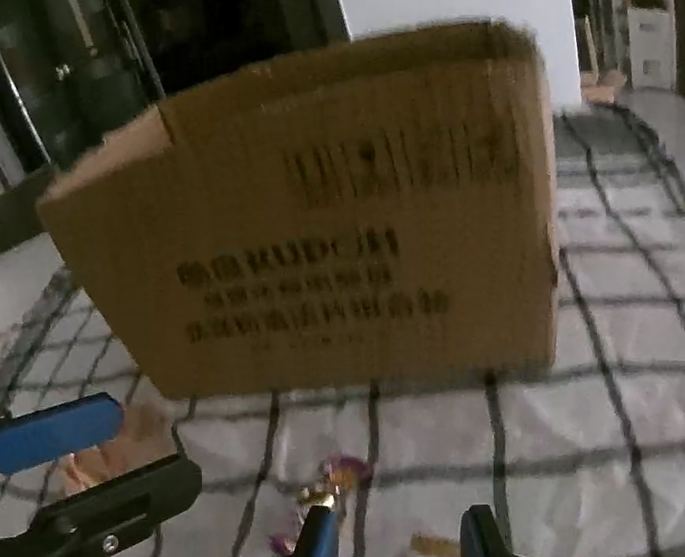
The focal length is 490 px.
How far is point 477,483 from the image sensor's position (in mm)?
185

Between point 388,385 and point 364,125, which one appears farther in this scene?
point 388,385

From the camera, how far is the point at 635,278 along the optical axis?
25.7cm

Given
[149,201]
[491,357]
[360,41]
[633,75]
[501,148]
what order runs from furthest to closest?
1. [633,75]
2. [360,41]
3. [491,357]
4. [149,201]
5. [501,148]

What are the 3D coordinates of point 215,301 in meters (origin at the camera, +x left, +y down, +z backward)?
(0.060, 0.009, -0.225)

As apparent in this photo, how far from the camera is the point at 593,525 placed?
0.500 ft

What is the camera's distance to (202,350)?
250 mm

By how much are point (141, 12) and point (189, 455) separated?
1.66 meters

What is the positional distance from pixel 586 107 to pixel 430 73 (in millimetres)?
450

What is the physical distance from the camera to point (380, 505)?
0.625 feet

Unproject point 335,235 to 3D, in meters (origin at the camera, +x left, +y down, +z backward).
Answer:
(0.003, -0.017, -0.192)

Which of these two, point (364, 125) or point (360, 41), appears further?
point (360, 41)

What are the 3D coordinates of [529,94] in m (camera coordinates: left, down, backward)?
(-0.058, -0.063, -0.144)

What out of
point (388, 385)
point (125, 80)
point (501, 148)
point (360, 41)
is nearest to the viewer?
point (501, 148)

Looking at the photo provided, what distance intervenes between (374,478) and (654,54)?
3.50m

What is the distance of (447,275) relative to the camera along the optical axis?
194mm

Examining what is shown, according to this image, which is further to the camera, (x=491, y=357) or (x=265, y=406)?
(x=265, y=406)

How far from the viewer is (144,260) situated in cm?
21.6

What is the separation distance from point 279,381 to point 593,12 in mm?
3753

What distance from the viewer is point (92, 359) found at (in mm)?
370

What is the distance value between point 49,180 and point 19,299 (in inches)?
13.12

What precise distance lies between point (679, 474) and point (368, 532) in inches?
5.38

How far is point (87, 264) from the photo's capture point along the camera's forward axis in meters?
0.22
